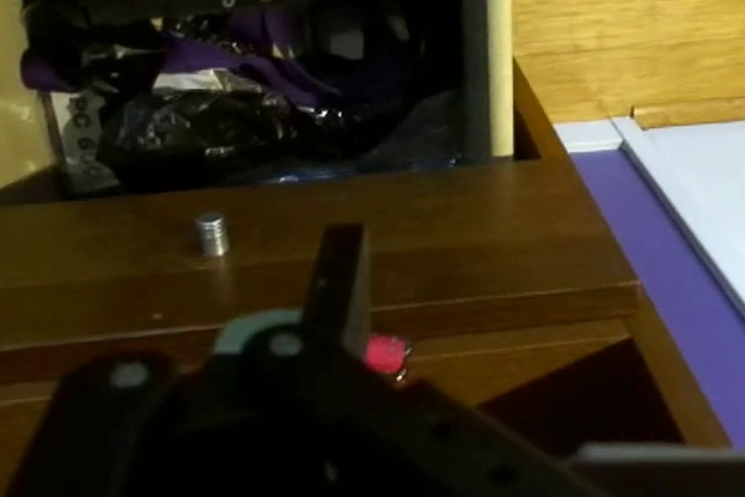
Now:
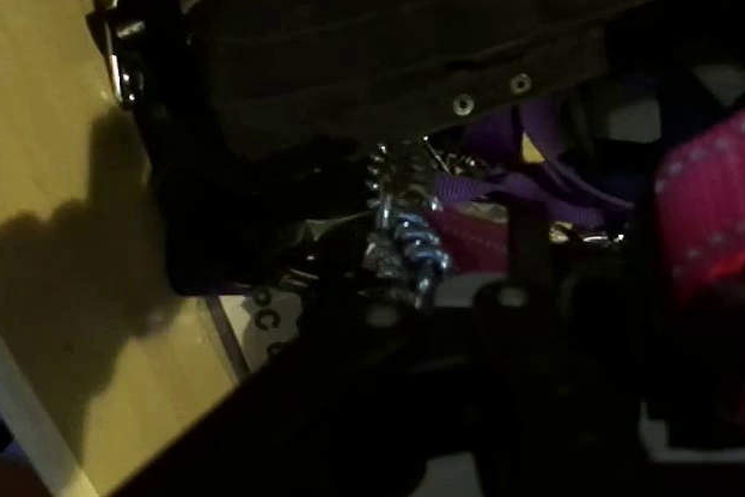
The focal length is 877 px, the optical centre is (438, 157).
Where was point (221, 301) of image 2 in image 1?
[52, 97]
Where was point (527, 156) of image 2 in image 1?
[275, 52]
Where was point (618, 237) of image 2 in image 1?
[320, 111]
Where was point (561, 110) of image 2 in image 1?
[296, 24]
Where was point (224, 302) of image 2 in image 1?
[53, 99]
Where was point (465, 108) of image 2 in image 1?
[229, 2]
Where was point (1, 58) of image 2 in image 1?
out of view
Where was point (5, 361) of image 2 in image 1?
out of view
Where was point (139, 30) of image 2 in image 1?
out of view
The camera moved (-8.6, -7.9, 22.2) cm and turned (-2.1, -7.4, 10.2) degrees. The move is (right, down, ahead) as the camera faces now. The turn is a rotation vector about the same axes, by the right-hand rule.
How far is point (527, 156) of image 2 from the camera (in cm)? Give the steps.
In image 1: (275, 52)
Lens distortion: small
With the camera's turn undone = (275, 52) rotated by (2.1, 7.4, -10.2) degrees = (370, 42)
Parallax in x = 370 - 527 = -157 px
Pixels from centre = 370 - 438 = -68 px
Depth = (focal length × move right - pixels from centre × move ahead) / parallax = (877 × (-8.6) - (-68) × 22.2) / (-157) = (-7542.2 - (-1509.6)) / (-157) = -6032.6 / (-157) = 38.4 cm
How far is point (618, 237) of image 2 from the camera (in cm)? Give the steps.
In image 1: (320, 111)
Lens distortion: small
With the camera's turn undone = (320, 111) rotated by (2.1, 7.4, -10.2) degrees = (424, 91)
Parallax in x = 424 - 618 = -194 px
Pixels from centre = 424 - 438 = -14 px
Depth = (focal length × move right - pixels from centre × move ahead) / parallax = (877 × (-8.6) - (-14) × 22.2) / (-194) = (-7542.2 - (-310.8)) / (-194) = -7231.4 / (-194) = 37.3 cm
